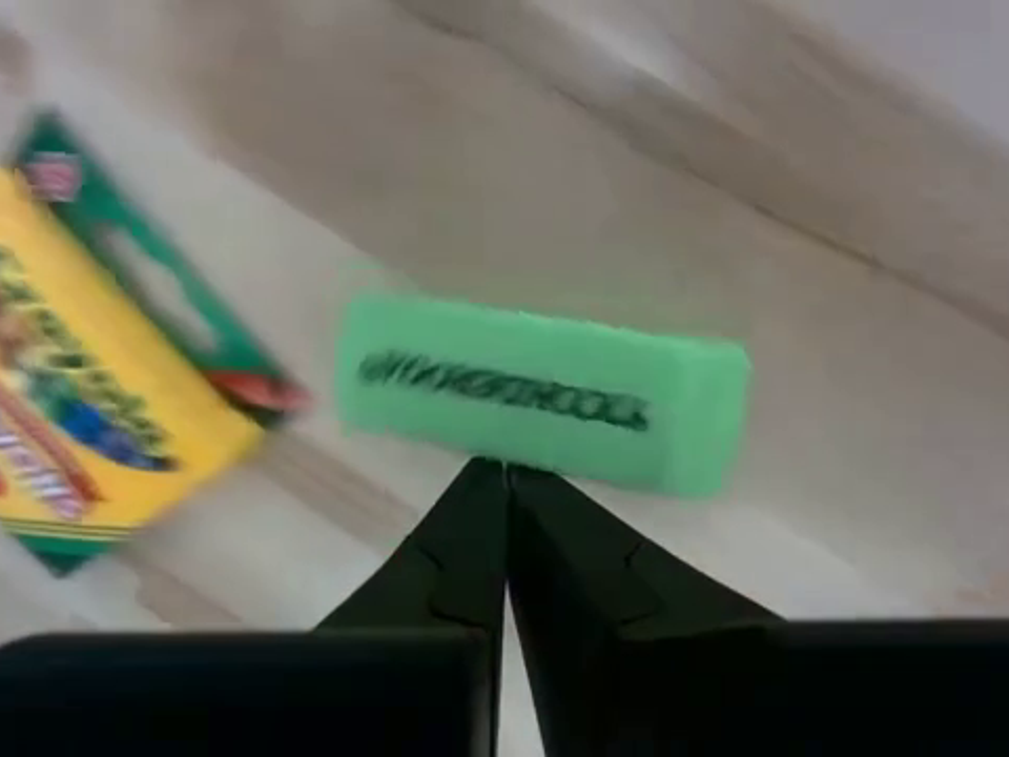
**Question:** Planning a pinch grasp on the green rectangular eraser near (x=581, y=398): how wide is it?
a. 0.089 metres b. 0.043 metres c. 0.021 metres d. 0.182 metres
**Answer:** c

